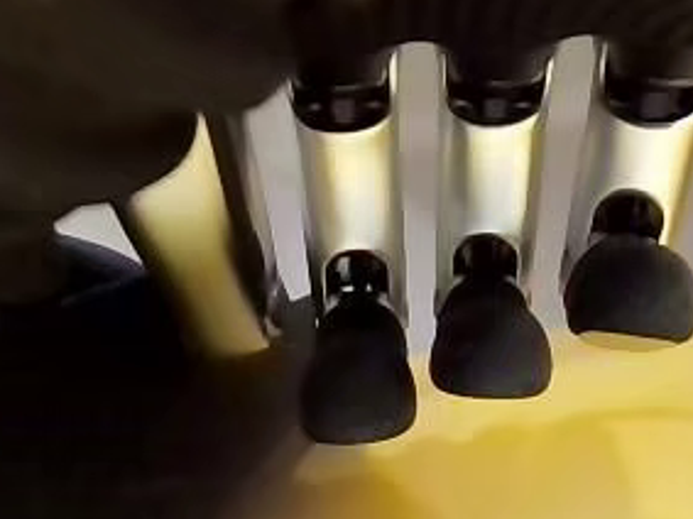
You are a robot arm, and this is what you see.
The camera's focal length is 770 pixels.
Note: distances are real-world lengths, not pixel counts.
Please compute the straight-line distance between the point at <650, 160> and the point at <202, 292>. approx. 2.6 inches
What distance is the point at <537, 69> from the camera at? approx. 3.9 inches
please estimate depth for the point at <160, 454> approx. 4.9 inches
Is the camera more than 2 inches away from the point at <466, 184>? yes
How far is the point at <650, 160> from where the picture was taken? approx. 4.4 inches
Compute the depth of the point at <603, 116> in camera coordinates. approx. 4.4 inches
Depth reading at the point at <140, 410>? approx. 4.8 inches
What distance separates the point at <140, 410> from the point at <466, 184>? approx. 2.4 inches
